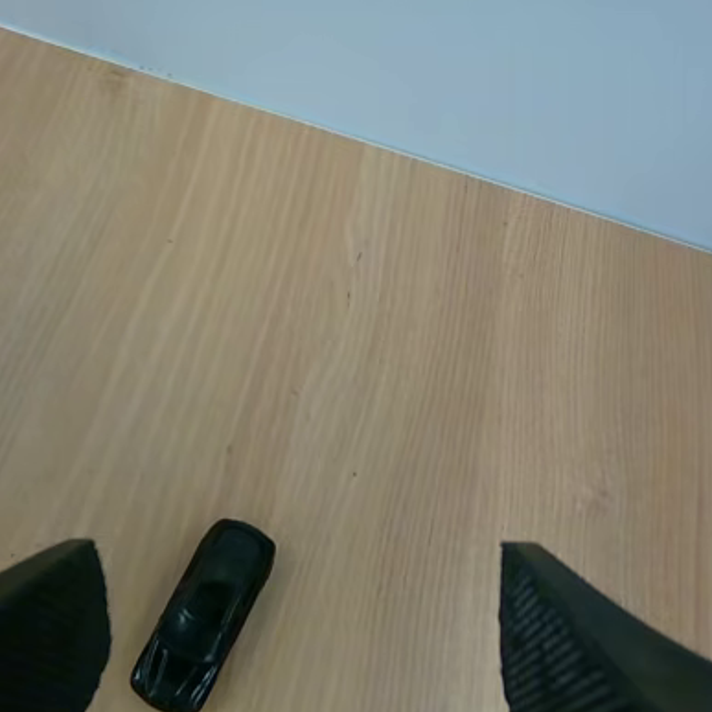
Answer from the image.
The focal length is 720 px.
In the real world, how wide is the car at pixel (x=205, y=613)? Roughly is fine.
0.03 meters
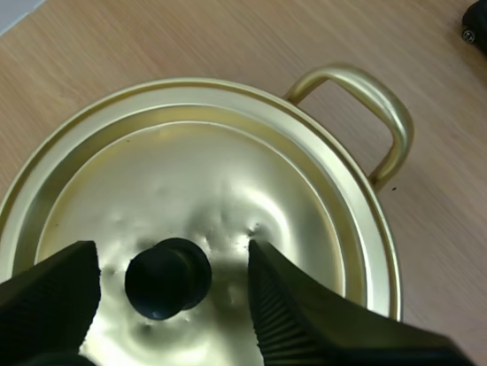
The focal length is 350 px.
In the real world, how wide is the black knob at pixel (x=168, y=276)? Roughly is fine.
0.03 meters
